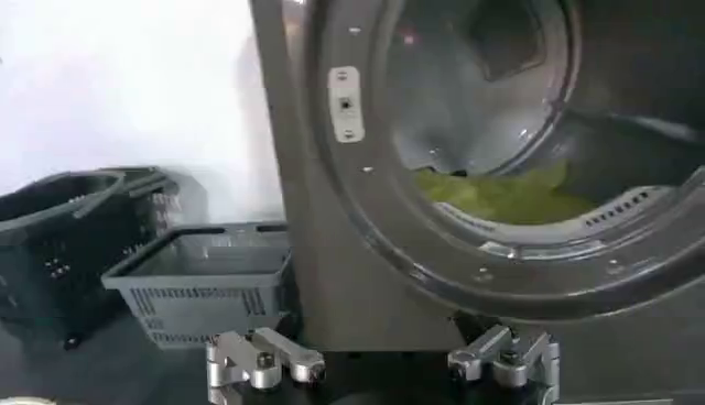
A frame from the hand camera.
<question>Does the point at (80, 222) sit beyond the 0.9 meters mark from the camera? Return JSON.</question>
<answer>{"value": false}</answer>
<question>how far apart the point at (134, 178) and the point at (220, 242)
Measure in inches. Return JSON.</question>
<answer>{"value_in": 7.2}</answer>
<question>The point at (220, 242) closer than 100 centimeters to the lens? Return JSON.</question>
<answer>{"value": true}</answer>
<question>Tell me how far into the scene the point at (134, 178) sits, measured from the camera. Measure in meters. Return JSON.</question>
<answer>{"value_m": 0.625}</answer>
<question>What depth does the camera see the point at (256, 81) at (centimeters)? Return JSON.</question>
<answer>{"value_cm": 59.4}</answer>
